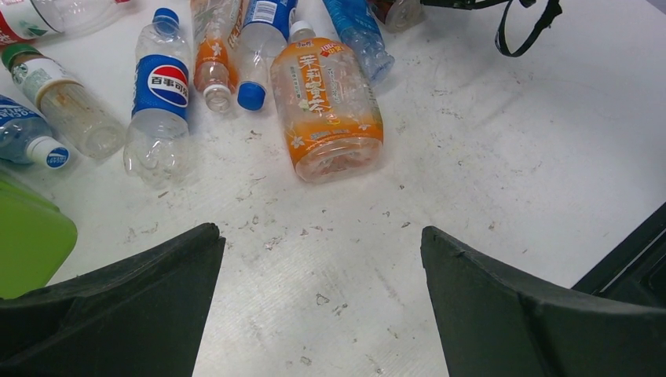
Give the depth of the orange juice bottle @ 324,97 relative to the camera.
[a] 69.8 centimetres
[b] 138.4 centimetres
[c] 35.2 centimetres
[c] 35.2 centimetres
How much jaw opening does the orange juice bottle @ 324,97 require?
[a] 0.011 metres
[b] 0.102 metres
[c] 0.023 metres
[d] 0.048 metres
[b] 0.102 metres
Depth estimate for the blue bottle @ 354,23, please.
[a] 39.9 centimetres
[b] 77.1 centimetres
[a] 39.9 centimetres
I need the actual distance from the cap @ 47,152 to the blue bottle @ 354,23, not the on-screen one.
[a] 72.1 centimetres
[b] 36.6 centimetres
[b] 36.6 centimetres
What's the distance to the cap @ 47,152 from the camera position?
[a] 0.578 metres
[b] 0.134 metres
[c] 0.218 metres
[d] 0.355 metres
[d] 0.355 metres
